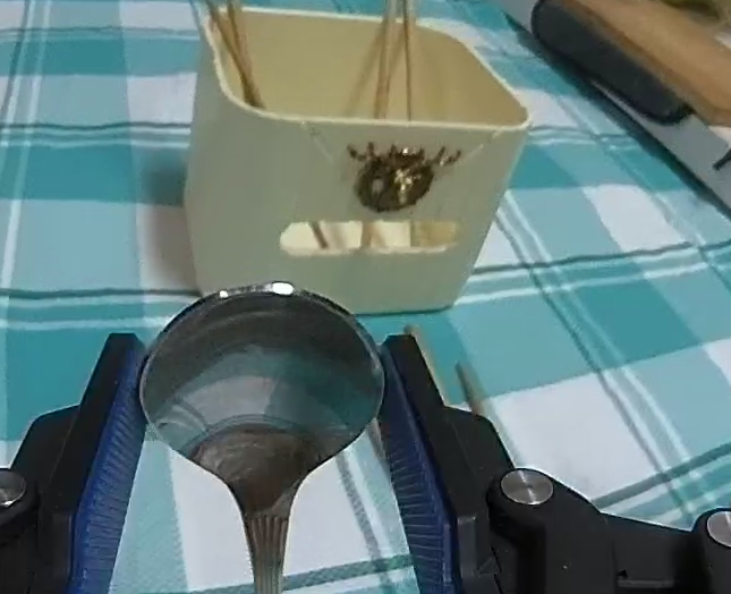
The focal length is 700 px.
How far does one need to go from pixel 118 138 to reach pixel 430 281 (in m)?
0.24

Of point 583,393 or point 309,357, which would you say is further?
point 583,393

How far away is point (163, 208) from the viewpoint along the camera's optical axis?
0.41m

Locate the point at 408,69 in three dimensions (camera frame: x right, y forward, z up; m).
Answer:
(0.029, 0.420, 0.140)

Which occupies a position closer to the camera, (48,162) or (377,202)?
(377,202)

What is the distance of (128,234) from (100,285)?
1.83 inches

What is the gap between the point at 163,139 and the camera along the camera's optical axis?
1.536 feet

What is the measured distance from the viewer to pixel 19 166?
16.01 inches

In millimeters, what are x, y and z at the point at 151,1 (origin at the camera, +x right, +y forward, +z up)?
(-215, 644, 299)

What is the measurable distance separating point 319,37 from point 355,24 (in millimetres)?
24

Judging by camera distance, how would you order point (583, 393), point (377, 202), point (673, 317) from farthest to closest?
point (673, 317) → point (583, 393) → point (377, 202)

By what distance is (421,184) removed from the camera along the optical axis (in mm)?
329

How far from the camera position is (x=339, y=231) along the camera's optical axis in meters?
0.35

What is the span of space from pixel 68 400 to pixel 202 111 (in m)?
0.16

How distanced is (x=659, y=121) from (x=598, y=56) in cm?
11.2

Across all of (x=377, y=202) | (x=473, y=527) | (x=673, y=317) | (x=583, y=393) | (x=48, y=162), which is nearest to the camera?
(x=473, y=527)

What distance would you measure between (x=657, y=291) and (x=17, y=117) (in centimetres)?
47.4

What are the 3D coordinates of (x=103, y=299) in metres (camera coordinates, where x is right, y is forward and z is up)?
(-0.135, 0.347, -0.004)

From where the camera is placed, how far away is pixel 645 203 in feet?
1.82

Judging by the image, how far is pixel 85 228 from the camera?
382mm

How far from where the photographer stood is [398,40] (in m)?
0.41

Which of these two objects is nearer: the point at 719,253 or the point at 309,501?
the point at 309,501

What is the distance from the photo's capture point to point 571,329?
1.379ft
